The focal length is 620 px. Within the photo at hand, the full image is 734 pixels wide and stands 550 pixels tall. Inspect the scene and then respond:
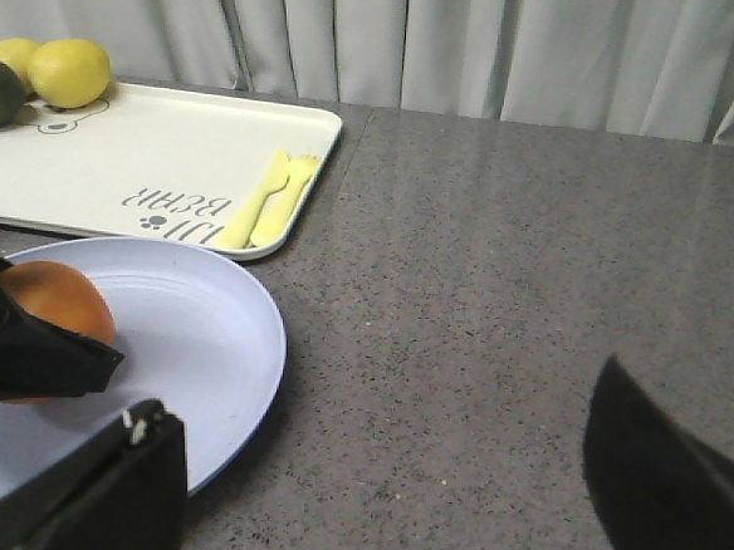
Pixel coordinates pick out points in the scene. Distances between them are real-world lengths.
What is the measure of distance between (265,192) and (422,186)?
142mm

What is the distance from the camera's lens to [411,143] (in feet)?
2.07

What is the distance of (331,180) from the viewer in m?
0.56

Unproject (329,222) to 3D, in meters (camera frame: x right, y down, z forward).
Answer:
(-0.031, -0.043, 0.508)

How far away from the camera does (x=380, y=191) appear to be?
553 mm

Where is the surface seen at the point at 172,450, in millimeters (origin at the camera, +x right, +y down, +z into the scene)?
(-35, 31, 111)

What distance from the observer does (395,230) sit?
505 millimetres

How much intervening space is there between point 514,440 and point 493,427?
13 mm

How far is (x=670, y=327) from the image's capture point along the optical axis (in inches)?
16.83

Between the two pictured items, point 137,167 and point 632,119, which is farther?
point 632,119

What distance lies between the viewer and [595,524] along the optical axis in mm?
307

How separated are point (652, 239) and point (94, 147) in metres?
0.50

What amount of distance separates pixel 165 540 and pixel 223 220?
40.8 centimetres

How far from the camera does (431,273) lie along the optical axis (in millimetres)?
462

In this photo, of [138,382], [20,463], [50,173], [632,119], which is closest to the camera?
[20,463]

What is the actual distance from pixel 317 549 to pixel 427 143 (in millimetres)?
440

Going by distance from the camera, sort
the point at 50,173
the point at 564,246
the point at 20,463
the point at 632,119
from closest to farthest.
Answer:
1. the point at 20,463
2. the point at 564,246
3. the point at 50,173
4. the point at 632,119

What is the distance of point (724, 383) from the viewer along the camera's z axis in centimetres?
38.8

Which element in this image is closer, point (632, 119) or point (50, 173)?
point (50, 173)

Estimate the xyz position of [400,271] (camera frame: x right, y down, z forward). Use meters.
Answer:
(0.025, -0.002, 0.461)

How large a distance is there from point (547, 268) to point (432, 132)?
24.4cm

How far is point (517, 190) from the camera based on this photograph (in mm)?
568

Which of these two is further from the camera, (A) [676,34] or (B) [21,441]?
(A) [676,34]
